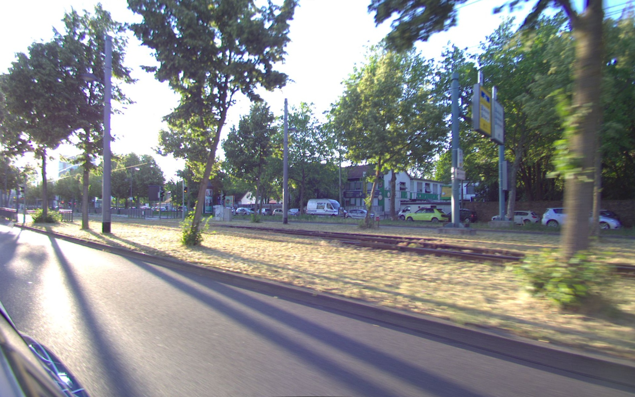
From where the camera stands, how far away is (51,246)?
11869mm

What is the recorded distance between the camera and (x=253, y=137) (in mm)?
23499

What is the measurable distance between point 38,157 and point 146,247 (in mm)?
19571

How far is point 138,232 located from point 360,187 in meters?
46.5

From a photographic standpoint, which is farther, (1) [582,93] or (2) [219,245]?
(2) [219,245]

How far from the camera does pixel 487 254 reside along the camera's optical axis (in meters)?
8.83

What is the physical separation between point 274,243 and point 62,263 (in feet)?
19.3

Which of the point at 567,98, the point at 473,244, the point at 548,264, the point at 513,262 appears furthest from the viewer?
the point at 473,244

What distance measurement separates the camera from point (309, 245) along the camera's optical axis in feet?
34.7

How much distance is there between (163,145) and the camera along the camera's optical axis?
3075 cm

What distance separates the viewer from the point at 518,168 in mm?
26422

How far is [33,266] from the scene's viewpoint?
25.9 feet

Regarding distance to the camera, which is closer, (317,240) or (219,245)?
(219,245)

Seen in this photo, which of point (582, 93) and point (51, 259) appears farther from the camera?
point (51, 259)

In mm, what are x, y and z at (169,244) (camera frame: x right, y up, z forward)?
(-4799, -1552, 11094)

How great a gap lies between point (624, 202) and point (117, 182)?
5647 centimetres

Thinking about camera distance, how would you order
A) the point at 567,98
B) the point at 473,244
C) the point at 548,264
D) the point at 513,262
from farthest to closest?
1. the point at 473,244
2. the point at 513,262
3. the point at 548,264
4. the point at 567,98

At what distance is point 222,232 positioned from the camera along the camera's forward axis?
53.9 feet

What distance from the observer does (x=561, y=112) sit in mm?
12035

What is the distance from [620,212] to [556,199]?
11675mm

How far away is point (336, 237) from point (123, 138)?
38.8 feet

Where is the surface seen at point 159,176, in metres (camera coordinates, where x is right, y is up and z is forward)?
(-31.51, 4.12, 67.98)

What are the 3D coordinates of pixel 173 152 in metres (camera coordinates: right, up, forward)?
(-13.18, 4.15, 31.22)
